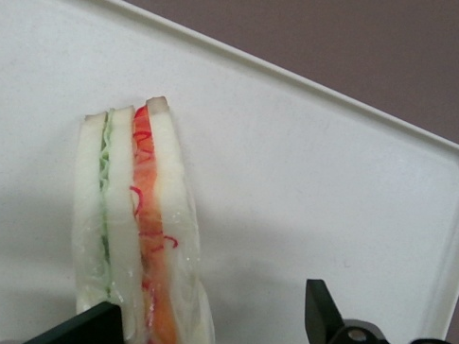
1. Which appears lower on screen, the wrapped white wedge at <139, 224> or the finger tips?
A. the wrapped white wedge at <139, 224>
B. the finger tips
B
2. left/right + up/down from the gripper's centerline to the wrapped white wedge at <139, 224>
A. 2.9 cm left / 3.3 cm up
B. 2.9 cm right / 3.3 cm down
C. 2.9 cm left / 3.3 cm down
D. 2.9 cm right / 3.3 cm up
A
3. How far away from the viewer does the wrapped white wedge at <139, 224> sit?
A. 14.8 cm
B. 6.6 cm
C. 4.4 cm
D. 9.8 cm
A
